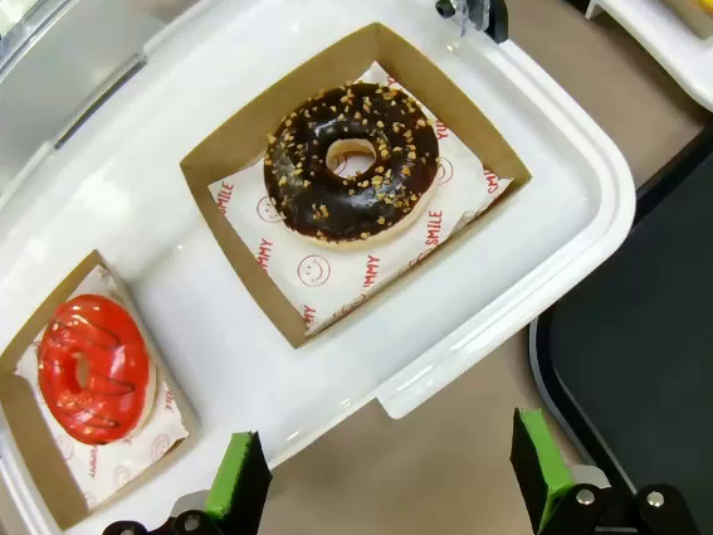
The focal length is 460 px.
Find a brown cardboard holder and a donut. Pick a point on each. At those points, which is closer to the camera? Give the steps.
Brown cardboard holder: pixel (237, 142), depth ≈ 24.9 cm
Donut: pixel (376, 120), depth ≈ 21.7 cm
Comparison: 21.7 < 24.9
Closer: donut
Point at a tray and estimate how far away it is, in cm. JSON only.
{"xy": [108, 191], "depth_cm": 28.2}
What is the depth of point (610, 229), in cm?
20.8
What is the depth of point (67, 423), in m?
0.227
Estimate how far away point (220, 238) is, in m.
0.240
